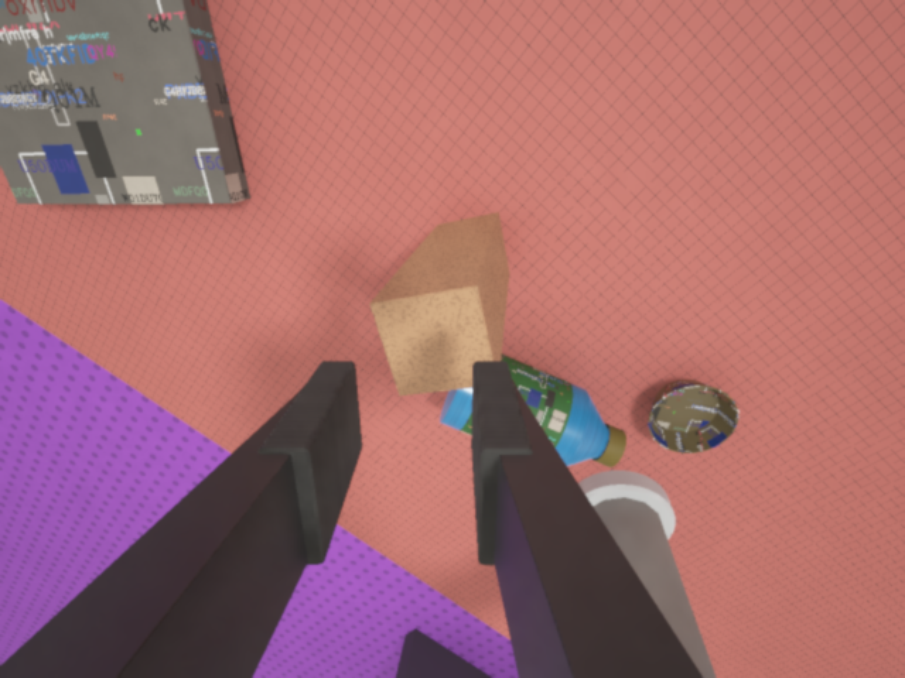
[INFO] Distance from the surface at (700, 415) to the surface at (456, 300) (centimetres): 26.8 cm
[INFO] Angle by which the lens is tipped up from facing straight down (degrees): 28 deg
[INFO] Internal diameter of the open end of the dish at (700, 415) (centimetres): 5.9 cm
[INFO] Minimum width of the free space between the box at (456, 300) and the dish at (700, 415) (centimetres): 14.2 cm
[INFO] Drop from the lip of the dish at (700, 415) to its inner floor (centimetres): 1.7 cm
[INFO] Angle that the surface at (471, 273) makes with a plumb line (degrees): 0 deg
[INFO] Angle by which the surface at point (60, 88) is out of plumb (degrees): 90 deg
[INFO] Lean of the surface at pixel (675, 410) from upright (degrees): 90 deg
